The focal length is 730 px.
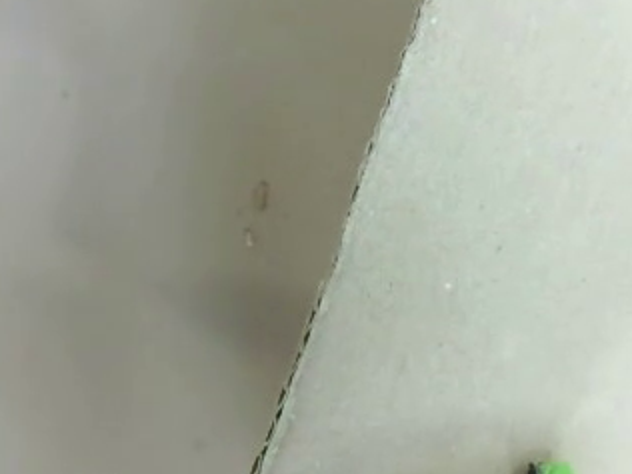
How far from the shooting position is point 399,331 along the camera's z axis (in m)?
0.119

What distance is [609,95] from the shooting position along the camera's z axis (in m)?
0.123

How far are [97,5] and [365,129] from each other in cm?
9.7

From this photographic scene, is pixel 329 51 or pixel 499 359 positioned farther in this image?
pixel 329 51

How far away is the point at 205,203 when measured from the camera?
0.237 meters

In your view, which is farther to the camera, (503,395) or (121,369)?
(121,369)

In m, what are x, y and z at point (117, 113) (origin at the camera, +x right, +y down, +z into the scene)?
(-0.063, -0.040, 0.226)

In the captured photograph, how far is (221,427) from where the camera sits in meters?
0.253

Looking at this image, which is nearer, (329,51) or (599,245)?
(599,245)

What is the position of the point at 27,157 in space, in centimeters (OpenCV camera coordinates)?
(-9.3, -2.7, 22.2)

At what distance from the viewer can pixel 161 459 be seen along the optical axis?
0.250m

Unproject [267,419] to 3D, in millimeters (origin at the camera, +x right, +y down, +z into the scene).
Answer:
(-17, 65, 255)

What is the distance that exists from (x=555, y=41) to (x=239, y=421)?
0.183 m

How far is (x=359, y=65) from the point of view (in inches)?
9.43

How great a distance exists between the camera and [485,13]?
0.363 ft

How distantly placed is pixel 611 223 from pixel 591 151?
0.015m

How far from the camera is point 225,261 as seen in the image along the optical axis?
242mm

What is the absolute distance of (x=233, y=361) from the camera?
0.817 feet

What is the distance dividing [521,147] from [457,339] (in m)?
0.035

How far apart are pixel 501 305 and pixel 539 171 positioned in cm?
2.4

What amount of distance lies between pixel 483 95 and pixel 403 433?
0.195ft
